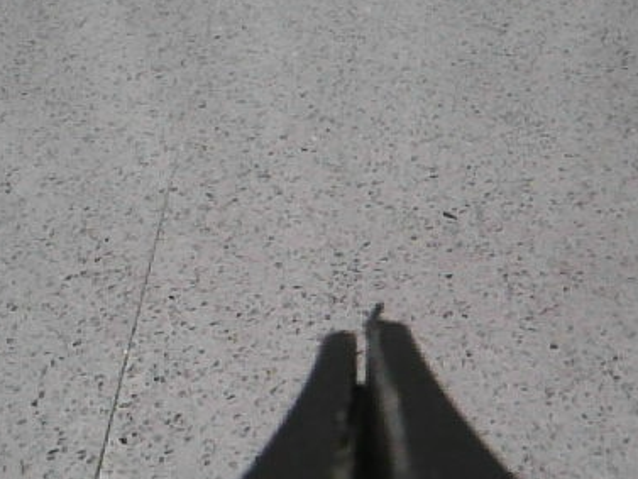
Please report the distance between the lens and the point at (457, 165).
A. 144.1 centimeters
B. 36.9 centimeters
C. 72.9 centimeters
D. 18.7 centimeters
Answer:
B.
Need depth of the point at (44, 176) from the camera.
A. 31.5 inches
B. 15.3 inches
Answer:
B.
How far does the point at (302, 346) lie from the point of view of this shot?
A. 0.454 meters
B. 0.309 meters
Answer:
B.
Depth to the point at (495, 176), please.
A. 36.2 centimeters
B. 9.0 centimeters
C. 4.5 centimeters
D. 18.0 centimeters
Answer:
A.
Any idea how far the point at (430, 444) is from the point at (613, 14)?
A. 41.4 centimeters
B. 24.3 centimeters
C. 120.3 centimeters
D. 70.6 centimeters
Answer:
A.
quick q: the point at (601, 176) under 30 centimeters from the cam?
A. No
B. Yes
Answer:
A.
